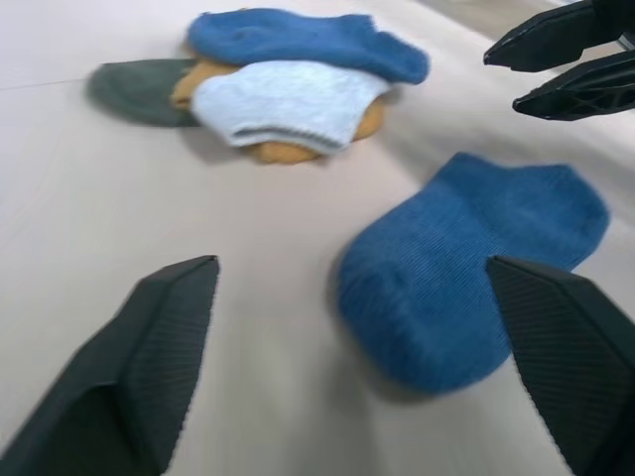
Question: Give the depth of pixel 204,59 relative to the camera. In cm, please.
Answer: 24.4 centimetres

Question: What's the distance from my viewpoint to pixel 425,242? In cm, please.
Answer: 16.4 centimetres

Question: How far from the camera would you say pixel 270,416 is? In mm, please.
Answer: 117 millimetres

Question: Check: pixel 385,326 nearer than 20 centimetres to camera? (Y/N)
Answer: Y

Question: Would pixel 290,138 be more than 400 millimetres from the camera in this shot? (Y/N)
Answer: N

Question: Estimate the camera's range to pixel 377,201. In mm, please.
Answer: 198 millimetres

